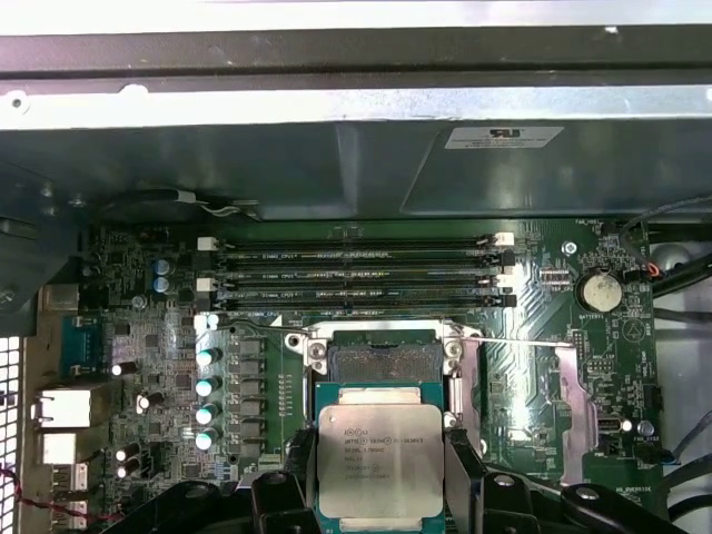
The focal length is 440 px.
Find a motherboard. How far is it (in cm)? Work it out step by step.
Position in the image: (515, 323)
Opposite edges: (62, 366), (654, 364)
Span in pixels = sqrt((654 - 62)^2 + (366 - 364)^2) = 592 px
Real span: about 30.6 cm
Distance from the camera = focal length * real span / span in pixels = 440 * 30.6 / 592 = 22.7 cm
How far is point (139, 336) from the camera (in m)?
0.23
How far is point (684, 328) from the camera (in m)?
0.25
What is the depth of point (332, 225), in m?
0.23
